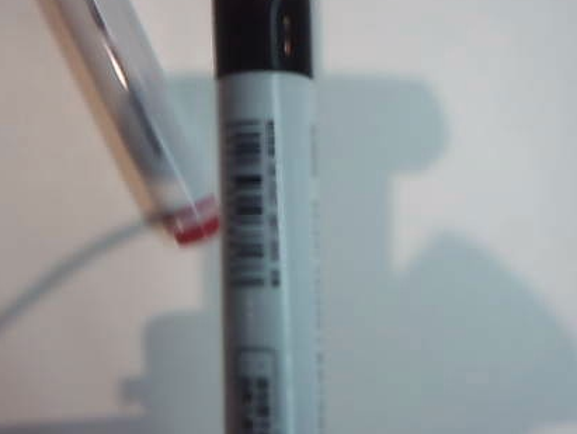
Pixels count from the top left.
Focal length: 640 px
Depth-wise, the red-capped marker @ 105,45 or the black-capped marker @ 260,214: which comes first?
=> black-capped marker
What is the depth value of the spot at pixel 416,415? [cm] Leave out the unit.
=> 20.9
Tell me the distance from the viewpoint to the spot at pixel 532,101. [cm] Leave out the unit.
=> 19.4
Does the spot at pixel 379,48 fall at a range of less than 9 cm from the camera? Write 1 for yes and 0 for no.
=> 0
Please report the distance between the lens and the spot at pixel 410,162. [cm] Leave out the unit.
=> 19.3
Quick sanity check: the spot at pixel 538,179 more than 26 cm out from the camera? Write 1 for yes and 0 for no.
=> 0
